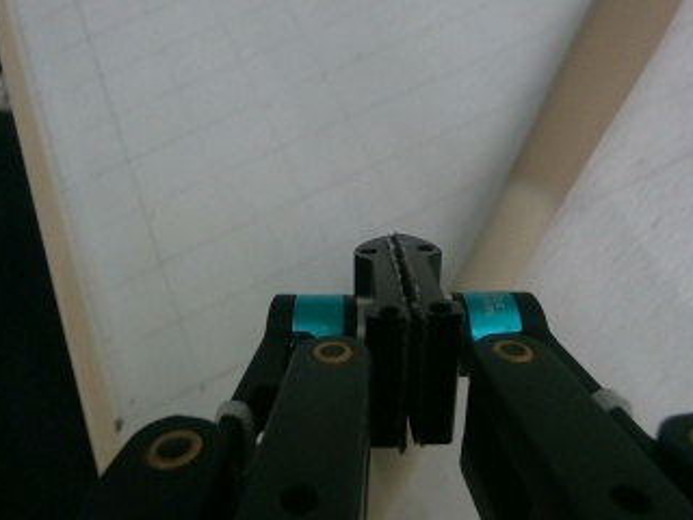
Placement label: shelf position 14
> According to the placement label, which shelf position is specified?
Shelf position 14.
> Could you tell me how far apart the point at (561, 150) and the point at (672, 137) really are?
Roughly 1.3in in a straight line.
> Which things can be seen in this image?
A black gripper with teal parts, a pale surface marked with faint lines, light tan strips along its edges, a whitish surface to the right and a dark area to the left are in view.
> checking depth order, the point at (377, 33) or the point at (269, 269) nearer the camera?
The point at (269, 269) is the nearer one.
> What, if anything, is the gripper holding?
Nothing visible.
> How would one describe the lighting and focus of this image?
Dim lighting and slightly soft focus.
